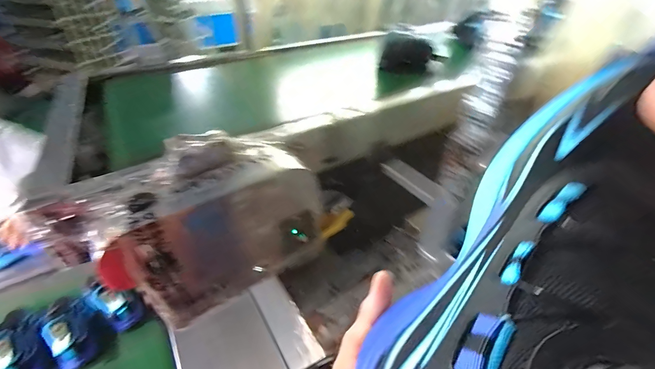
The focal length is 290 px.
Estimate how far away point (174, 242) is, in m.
0.372
